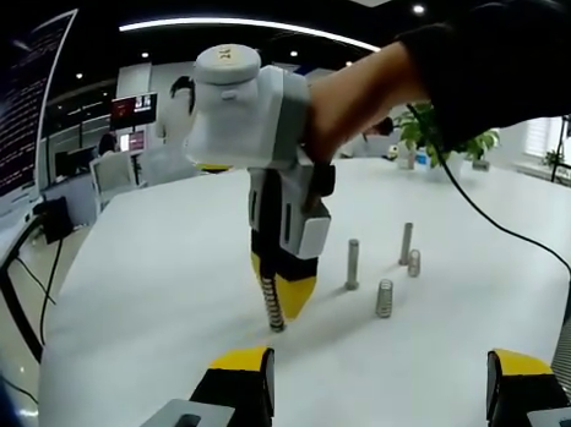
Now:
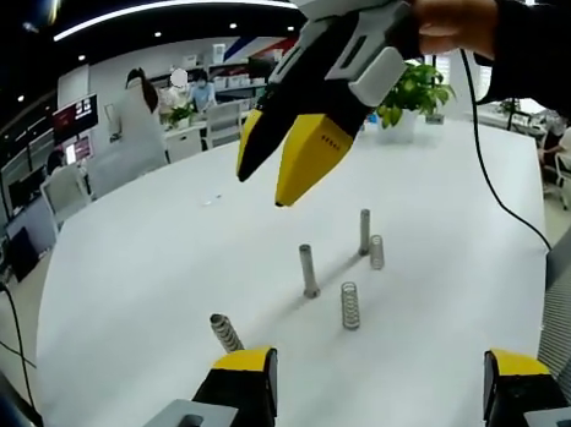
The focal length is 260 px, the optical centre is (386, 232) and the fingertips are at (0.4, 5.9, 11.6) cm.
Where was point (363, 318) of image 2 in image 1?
[395, 313]
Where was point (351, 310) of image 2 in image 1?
[385, 302]
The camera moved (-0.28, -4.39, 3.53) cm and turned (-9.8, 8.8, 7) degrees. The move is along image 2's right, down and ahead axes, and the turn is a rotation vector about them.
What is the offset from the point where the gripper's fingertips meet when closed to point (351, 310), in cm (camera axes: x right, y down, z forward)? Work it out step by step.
Same point in image 1: (385, 302)
Lens distortion: small
Without the rotation = (385, 302) rotated by (9.8, -8.8, -7) degrees = (351, 258)
Shift in y = 258 - 310 = -52 px
Pixels from centre = 258 - 232 = 26 px
Depth = (focal length * move down - pixels from centre * move ahead) / shift = (260 * (-4.39) - 26 * 3.53) / (-52) = (-1141.4 - 91.78) / (-52) = -1233.18 / (-52) = 23.7 cm
Right of the camera: about -3.4 cm
Down from the camera: about 7.3 cm
Offset = (right, down, depth) - fingertips = (-3.4, 7.3, 23.7) - (0.4, 5.9, 11.6) = (-3.8, 1.4, 12.1) cm
Between the fingers? no
